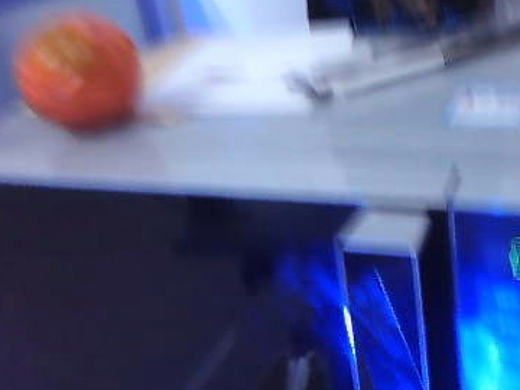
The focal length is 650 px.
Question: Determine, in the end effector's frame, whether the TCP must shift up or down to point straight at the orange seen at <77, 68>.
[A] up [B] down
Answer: B

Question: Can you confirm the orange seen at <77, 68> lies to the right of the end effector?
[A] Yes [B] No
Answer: B

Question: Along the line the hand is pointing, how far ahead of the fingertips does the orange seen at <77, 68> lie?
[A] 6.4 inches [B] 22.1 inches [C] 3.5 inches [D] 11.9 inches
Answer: D

